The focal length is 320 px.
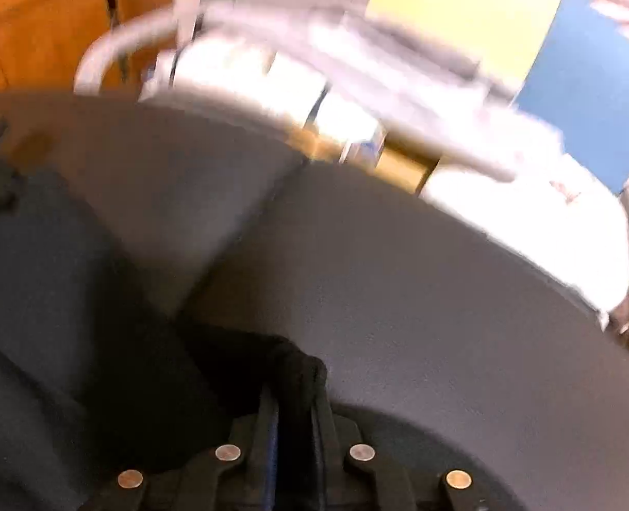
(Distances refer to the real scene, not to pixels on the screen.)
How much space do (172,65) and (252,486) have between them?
2.331 ft

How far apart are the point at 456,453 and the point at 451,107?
0.537m

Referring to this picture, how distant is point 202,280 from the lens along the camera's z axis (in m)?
0.180

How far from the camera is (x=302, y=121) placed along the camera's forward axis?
48.8cm

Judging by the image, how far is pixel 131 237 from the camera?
0.622ft

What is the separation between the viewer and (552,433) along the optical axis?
0.503ft

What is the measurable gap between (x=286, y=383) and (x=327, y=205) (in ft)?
0.485

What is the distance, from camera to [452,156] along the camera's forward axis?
43.5cm

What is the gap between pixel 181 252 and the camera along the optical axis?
188mm

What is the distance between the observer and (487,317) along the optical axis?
19.6 cm

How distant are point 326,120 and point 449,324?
1.319 feet

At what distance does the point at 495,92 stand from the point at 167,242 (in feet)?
2.104

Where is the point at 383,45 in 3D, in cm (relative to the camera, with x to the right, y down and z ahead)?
(13.9, -41.9, 51.5)

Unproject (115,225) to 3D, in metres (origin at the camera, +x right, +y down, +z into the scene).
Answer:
(-0.140, -0.026, 0.193)

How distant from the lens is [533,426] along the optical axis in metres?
0.156

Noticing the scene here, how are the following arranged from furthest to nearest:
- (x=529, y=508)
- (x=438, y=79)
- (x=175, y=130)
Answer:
(x=438, y=79), (x=175, y=130), (x=529, y=508)

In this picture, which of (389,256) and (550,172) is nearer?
(389,256)

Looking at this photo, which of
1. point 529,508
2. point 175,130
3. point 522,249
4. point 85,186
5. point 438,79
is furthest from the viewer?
point 438,79

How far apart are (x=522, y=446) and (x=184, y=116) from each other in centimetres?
38.8

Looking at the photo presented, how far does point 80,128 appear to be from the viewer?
25.5cm

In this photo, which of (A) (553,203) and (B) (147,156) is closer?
(B) (147,156)

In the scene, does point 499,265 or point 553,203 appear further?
point 553,203

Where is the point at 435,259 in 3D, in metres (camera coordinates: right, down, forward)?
(0.086, 0.001, 0.215)
